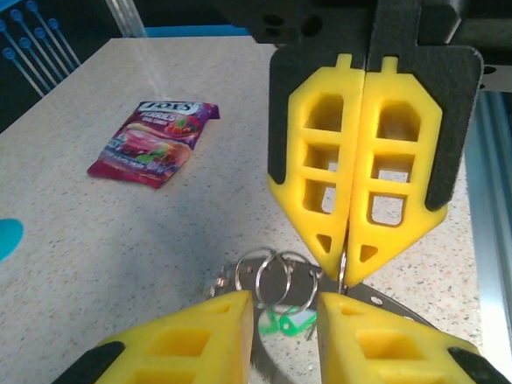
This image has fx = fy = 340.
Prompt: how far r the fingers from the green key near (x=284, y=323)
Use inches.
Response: 8.4 inches

